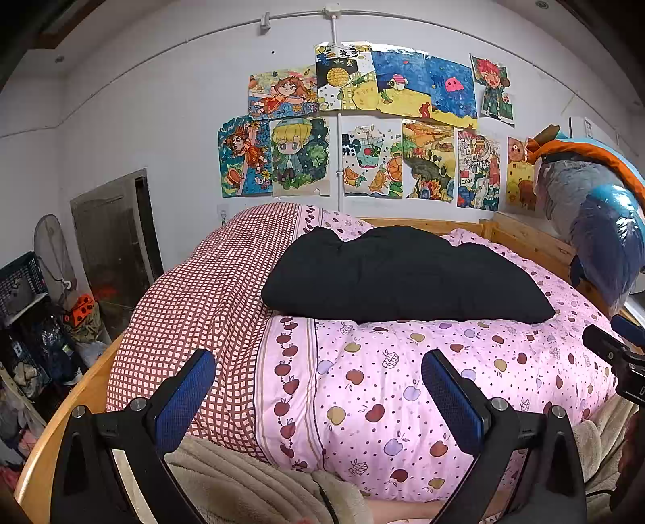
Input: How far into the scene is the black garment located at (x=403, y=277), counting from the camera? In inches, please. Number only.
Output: 13.1
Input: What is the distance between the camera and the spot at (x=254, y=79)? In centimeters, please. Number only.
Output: 80.2
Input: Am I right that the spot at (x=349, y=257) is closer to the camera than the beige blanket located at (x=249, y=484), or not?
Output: Nope
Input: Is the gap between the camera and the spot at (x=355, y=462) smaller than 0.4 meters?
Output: Yep
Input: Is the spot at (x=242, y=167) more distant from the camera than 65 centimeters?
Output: Yep
